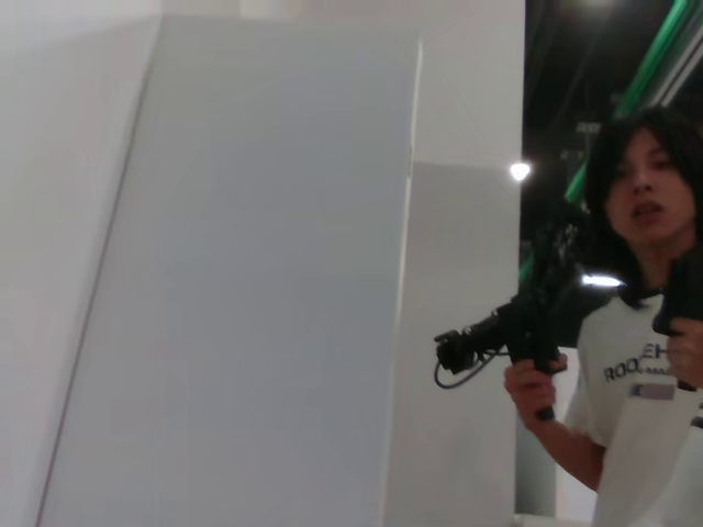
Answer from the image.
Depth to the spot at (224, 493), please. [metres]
0.777
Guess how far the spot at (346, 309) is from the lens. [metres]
0.841
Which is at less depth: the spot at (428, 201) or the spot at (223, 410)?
spot at (223, 410)
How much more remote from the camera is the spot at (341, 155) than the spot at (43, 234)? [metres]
0.186
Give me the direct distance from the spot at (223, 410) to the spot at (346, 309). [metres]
0.193
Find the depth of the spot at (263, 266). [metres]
0.861
